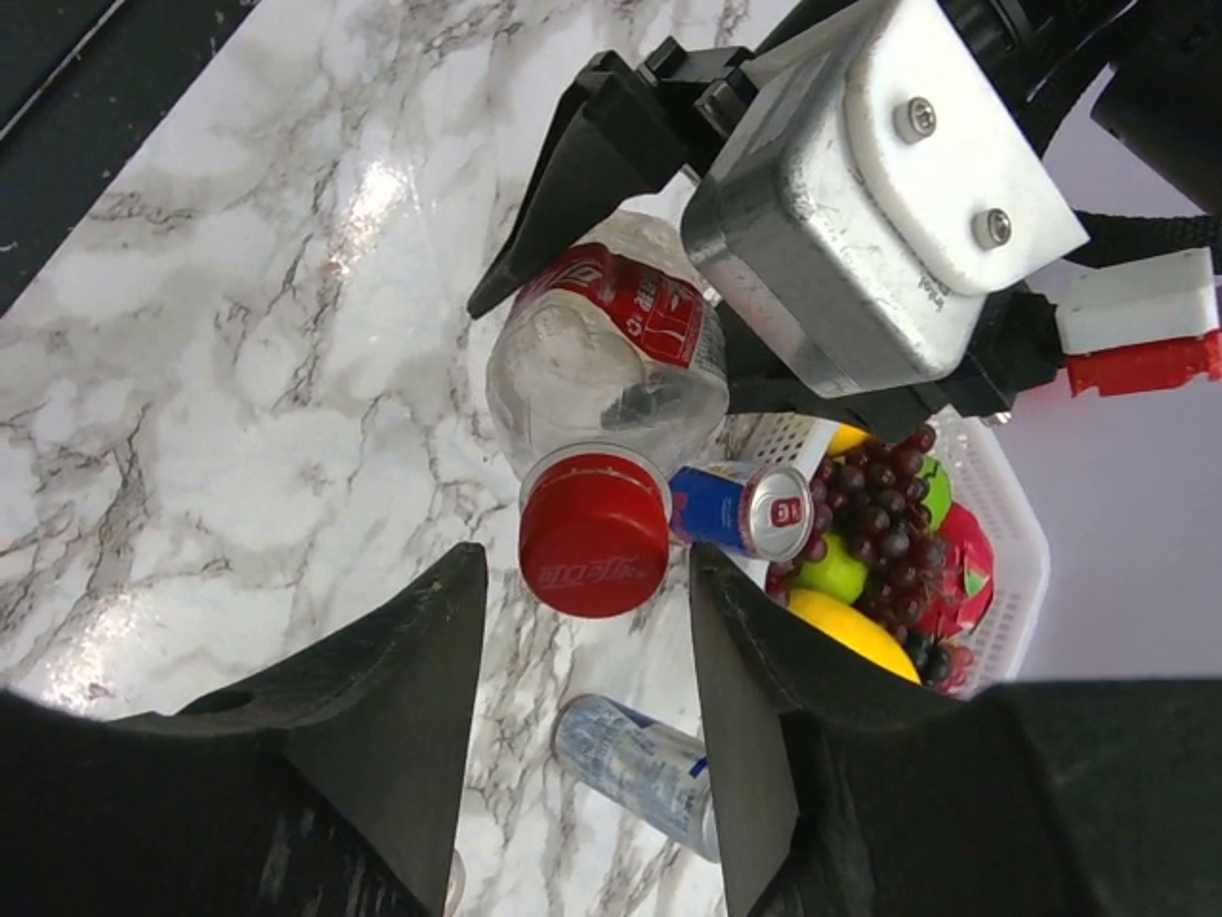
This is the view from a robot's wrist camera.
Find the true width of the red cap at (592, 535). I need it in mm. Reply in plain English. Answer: Best guess: 28 mm.
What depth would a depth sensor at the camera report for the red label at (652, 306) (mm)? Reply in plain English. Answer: Depth: 196 mm.
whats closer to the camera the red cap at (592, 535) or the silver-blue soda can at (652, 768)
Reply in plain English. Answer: The red cap is closest.
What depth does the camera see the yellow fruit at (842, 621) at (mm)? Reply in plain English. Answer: The depth is 504 mm.
